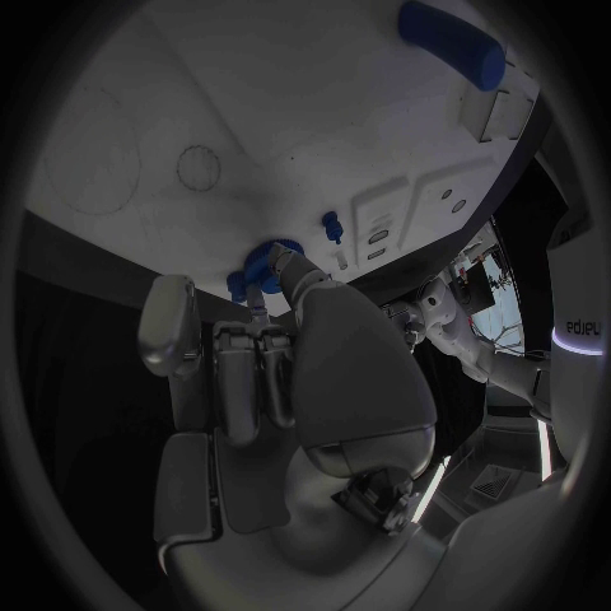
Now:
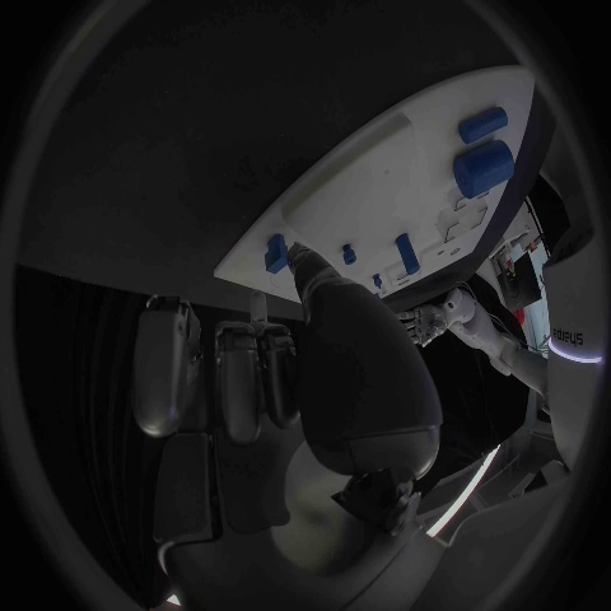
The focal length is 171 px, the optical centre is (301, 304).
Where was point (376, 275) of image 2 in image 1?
[329, 214]
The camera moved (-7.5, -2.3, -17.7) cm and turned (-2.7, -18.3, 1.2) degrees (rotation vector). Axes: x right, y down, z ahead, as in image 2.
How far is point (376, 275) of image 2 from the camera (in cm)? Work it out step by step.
Same point in image 1: (329, 214)
Lens distortion: too large to triangulate
Estimated depth ≈ 29.0 cm
